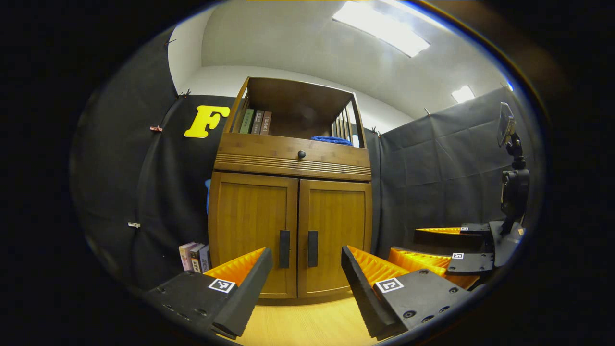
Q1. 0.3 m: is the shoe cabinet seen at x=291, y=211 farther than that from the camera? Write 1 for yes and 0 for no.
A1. 1

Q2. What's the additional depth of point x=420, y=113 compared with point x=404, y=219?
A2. 1.312 m.

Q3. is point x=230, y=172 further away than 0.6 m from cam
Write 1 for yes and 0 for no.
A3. 0

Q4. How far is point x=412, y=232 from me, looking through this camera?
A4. 0.853 m.

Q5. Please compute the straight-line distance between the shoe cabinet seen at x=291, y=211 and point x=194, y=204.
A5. 0.688 m.

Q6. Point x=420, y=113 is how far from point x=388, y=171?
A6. 2.331 m.

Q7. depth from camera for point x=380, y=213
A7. 1.188 m.

